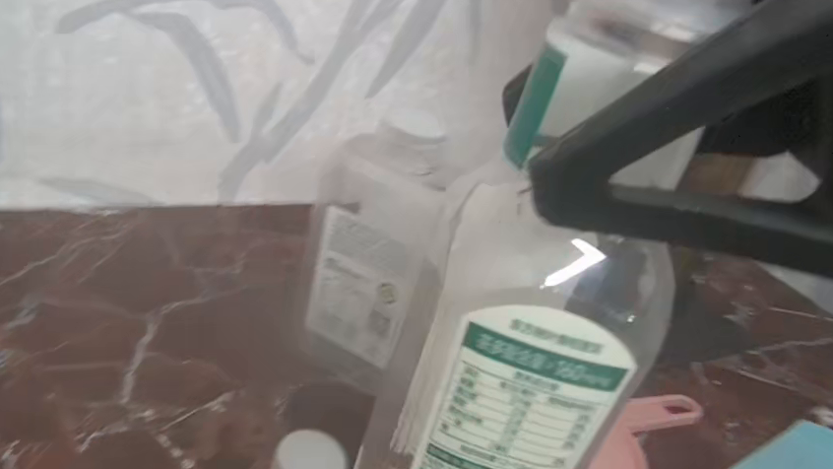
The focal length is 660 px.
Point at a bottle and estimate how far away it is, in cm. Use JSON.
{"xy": [516, 371], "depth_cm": 16.5}
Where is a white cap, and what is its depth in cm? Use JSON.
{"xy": [313, 461], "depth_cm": 35.7}
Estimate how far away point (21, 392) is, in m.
0.367
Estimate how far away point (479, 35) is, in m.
0.670
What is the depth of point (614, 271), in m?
0.159
